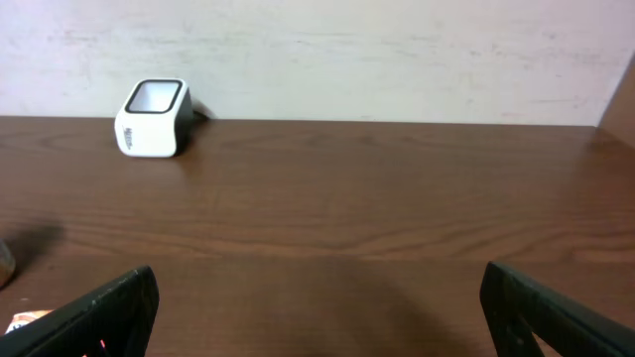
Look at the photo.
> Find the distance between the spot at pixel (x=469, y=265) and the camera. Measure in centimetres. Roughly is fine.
31cm.
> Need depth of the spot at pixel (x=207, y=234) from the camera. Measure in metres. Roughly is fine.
0.35m.
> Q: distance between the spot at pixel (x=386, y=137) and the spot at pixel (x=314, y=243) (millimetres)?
277mm.
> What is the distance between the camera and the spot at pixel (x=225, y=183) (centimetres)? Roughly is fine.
43cm.
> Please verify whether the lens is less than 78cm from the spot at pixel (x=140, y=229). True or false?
True.
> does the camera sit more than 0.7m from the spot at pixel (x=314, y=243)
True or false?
False.
